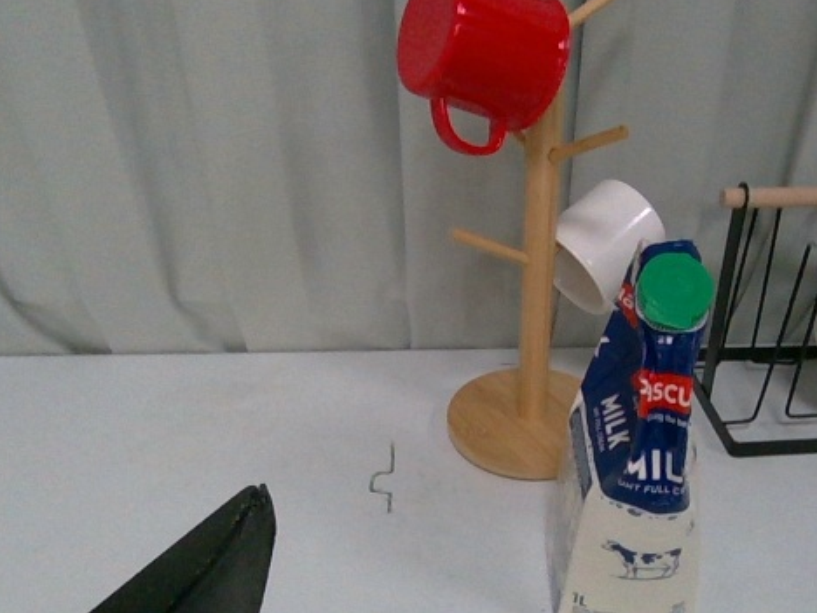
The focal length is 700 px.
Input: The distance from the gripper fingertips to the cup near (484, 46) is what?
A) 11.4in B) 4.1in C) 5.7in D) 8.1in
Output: A) 11.4in
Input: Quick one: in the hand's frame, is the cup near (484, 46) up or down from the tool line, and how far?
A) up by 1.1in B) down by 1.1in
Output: A) up by 1.1in
